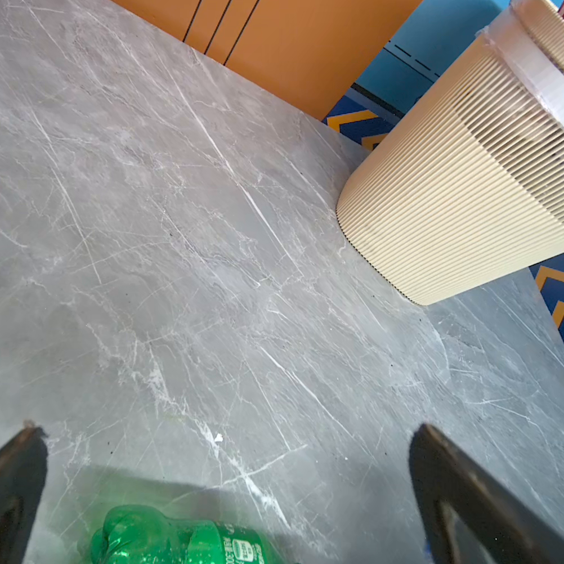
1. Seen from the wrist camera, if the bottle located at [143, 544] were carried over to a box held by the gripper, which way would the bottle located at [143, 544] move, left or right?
right
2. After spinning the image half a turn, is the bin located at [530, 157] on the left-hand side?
yes
